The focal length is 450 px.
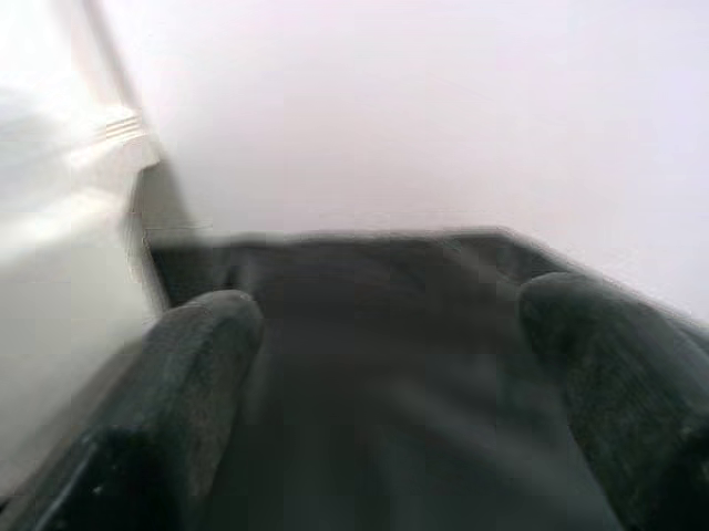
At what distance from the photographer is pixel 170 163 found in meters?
0.52

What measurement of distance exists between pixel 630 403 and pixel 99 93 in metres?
0.57

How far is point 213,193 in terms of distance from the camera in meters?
0.53

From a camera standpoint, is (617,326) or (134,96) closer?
(617,326)

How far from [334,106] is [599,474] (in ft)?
1.65

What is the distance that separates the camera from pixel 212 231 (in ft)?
1.76

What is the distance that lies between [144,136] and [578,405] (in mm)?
539

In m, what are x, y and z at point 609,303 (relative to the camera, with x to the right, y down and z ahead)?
(0.045, 0.008, 0.078)

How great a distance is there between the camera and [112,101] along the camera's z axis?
1.630ft

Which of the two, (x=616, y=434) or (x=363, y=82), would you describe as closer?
(x=616, y=434)

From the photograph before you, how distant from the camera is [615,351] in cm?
7.0

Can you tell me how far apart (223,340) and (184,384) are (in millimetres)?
15

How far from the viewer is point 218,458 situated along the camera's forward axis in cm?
7.7

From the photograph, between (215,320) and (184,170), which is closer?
(215,320)

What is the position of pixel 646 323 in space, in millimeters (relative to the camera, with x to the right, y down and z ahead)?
(46, 10, 71)

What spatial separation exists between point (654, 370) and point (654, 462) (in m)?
0.01

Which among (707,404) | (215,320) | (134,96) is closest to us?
(707,404)

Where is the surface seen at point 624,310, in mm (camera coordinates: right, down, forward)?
(45, 9, 75)

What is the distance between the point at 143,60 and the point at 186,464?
0.54 metres

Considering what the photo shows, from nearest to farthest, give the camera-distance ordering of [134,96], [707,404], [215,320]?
[707,404] < [215,320] < [134,96]

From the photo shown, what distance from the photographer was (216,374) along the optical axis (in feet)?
0.25

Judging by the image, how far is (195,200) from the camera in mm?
527

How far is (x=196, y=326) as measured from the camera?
7.5cm
